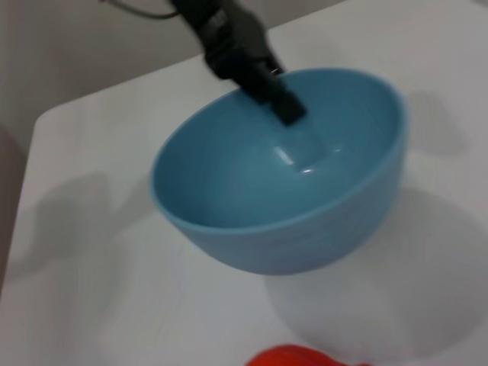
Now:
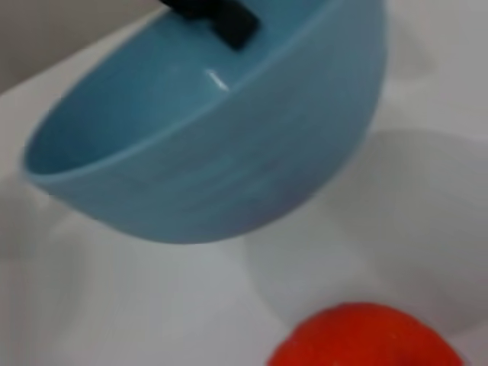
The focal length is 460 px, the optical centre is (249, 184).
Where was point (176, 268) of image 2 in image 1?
[199, 289]
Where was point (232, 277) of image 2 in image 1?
[245, 305]
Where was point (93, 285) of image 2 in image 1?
[127, 291]
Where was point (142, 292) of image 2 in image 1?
[168, 304]
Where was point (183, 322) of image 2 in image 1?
[198, 336]
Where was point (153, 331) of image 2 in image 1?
[173, 339]
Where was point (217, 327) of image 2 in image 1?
[226, 345]
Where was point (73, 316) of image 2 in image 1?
[107, 314]
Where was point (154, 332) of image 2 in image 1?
[173, 340]
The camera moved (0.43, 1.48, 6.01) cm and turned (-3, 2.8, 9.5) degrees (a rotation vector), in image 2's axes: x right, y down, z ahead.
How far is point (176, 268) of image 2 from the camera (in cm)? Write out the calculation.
In image 1: (199, 289)
Lens distortion: small
Without the rotation = (199, 289) rotated by (3, -2.8, -9.5) degrees = (193, 273)
Shift in x = 193 - 176 = 17 px
Pixels from centre = 193 - 249 = -56 px
Depth = (focal length × move right - pixels from centre × move ahead) / shift = (460 × 0.43 - (-56) × 6.01) / 17 = (197.8 - (-336.56)) / 17 = 534.36 / 17 = 31.4 cm
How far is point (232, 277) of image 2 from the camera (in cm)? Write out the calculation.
In image 1: (245, 305)
Lens distortion: small
Without the rotation = (245, 305) rotated by (3, -2.8, -9.5) degrees = (241, 281)
Shift in x = 241 - 232 = 9 px, too small to triangulate
Estimated depth ≈ 29.1 cm
